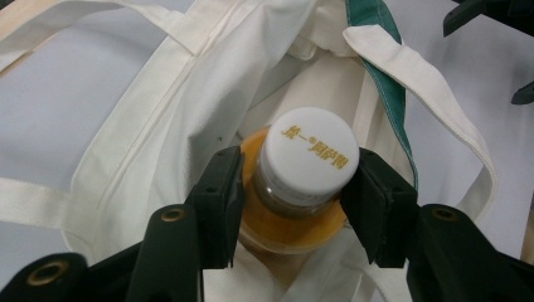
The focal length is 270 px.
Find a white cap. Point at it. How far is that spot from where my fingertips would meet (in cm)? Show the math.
Where the fingertips would meet: at (291, 166), depth ≈ 11.2 cm
White cap: at (310, 150), depth ≈ 6.8 cm
Ahead = object depth - fingertip depth = 6.8 - 11.2 = -4.4 cm
Right of the fingertips ≈ 0.0 cm
Down from the fingertips ≈ -0.7 cm
Distance = √(ahead² + right² + down²) = √((-4.4)² + 0.0² + (-0.7)²) = 4.5 cm
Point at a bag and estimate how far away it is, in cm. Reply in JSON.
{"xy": [255, 58], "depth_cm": 18.9}
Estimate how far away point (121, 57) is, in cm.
28.2
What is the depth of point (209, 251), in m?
0.074
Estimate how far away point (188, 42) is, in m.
0.243
